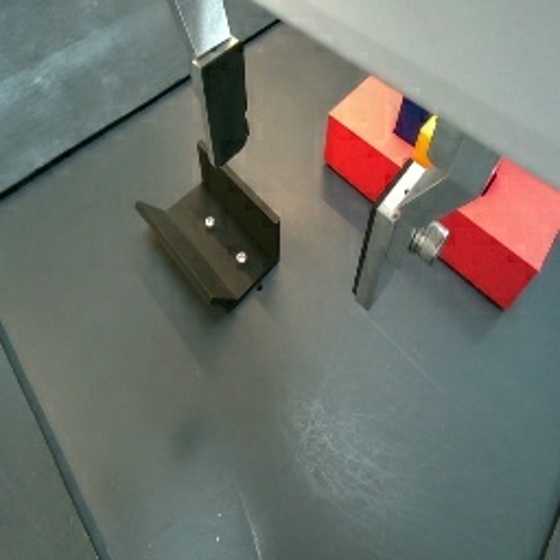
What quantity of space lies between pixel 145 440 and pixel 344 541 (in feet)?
0.543

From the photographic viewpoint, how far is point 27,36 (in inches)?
15.57

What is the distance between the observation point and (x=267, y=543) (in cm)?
24.7

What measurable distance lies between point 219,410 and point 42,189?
0.299 m

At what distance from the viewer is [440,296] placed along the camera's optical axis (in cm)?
33.9

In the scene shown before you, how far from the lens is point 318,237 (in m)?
0.370

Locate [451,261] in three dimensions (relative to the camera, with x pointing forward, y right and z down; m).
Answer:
(0.346, 0.182, -0.014)

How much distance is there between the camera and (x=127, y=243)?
1.194ft

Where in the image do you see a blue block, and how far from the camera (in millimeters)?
(407,112), 342 millimeters

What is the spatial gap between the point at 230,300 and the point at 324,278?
0.097 m

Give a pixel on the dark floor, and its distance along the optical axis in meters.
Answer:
(370, 440), 0.278 meters

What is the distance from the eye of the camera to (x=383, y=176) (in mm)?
361

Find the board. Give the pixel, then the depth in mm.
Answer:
(515, 230), 304 mm

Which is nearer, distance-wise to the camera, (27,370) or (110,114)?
(27,370)

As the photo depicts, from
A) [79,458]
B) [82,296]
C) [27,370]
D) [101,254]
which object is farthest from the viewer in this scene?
[101,254]

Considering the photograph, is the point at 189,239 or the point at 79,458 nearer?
the point at 79,458

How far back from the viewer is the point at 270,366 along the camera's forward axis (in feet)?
1.003

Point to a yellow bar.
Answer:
(427, 138)

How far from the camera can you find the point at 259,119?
17.95 inches

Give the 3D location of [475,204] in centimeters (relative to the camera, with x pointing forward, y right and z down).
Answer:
(31.8, 19.0, -5.3)

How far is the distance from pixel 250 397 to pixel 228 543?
84 millimetres
